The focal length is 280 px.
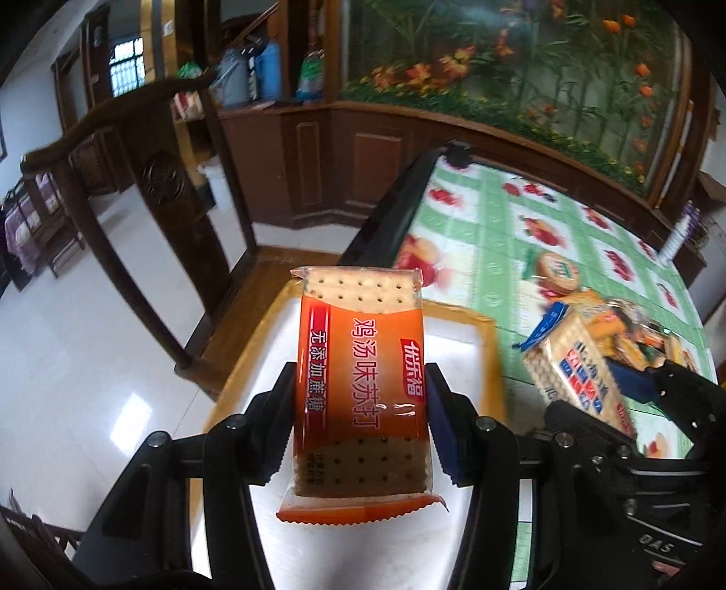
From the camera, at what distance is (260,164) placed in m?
1.279

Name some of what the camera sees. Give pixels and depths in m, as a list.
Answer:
- orange cracker packet [361, 363]: 0.111 m

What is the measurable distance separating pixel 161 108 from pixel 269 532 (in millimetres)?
593

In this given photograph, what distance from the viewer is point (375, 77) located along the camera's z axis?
994 mm

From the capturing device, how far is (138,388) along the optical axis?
34.53 inches

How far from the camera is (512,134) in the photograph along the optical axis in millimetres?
959

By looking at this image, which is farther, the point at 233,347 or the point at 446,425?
the point at 233,347

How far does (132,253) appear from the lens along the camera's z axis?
1447 mm

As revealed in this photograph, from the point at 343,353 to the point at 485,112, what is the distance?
134.4 centimetres

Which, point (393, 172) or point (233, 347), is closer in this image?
point (233, 347)

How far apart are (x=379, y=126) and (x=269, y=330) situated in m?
1.234

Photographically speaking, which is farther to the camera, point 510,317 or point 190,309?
point 190,309

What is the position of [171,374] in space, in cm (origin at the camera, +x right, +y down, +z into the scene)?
(-78.5, 30.9, 94.5)

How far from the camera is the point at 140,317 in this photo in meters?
0.360

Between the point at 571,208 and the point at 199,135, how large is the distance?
196.0 centimetres

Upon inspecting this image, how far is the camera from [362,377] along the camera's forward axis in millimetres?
108

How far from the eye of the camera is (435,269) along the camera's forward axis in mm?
324

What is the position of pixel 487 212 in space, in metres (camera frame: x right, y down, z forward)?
(0.217, -0.149, 0.426)
